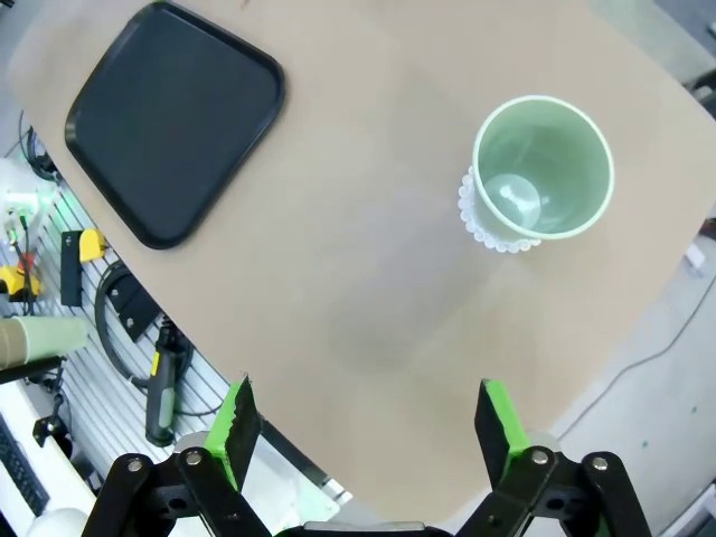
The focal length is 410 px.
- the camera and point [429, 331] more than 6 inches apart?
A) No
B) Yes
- B)
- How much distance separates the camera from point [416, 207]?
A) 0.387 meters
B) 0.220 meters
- A)
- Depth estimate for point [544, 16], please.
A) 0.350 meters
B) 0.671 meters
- A)
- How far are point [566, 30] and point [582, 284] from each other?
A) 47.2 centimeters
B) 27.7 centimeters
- B)
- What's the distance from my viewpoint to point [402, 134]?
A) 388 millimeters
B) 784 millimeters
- A)
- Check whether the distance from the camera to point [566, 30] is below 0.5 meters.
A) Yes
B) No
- A)
